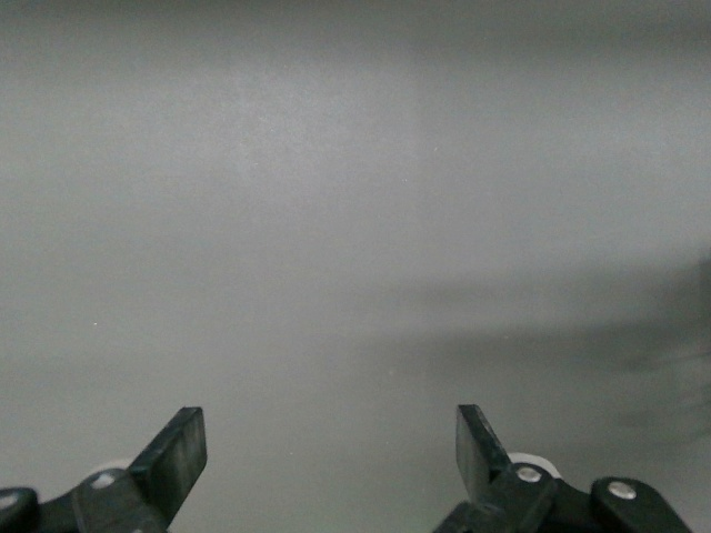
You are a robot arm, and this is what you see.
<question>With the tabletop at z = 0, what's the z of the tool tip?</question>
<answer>0.385 m</answer>
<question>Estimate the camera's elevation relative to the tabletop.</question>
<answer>0.536 m</answer>
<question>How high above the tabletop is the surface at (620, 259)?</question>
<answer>0.000 m</answer>
